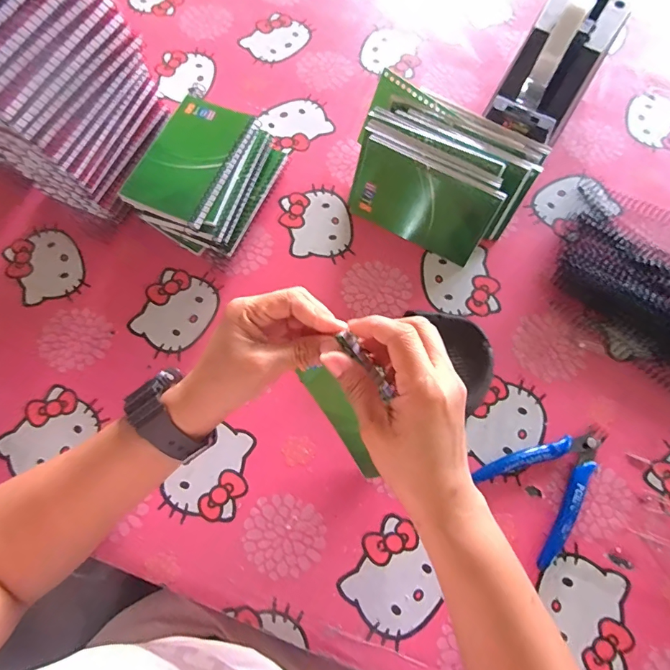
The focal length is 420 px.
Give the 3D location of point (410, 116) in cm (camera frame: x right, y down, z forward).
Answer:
(6.9, -20.1, 38.5)

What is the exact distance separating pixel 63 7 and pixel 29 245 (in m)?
0.224

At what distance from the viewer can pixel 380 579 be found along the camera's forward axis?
33.5 cm

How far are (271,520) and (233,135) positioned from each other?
359mm

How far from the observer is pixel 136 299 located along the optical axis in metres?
0.408

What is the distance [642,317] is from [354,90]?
1.276 ft

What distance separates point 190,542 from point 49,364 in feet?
0.680

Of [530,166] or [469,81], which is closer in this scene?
[530,166]

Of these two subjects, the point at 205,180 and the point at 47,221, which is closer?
the point at 205,180

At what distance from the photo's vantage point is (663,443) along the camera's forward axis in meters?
0.364

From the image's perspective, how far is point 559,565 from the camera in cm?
33.4

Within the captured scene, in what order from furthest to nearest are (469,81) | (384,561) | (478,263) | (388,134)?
(469,81) → (478,263) → (388,134) → (384,561)

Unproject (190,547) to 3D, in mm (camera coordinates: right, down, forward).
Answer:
(-118, 174, 342)

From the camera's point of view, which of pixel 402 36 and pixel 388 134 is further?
pixel 402 36

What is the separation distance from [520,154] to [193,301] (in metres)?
0.328

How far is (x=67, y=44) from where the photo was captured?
1.046 feet

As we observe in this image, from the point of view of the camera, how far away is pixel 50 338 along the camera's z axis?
391 mm

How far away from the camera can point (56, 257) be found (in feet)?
1.398

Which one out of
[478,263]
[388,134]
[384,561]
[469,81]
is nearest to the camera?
[384,561]

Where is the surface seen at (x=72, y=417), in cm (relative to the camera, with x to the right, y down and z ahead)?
(-23.6, 7.4, 37.6)

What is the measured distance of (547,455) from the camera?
34.5 centimetres

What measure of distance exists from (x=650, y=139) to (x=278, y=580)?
1.939ft

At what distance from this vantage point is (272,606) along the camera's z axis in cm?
32.9
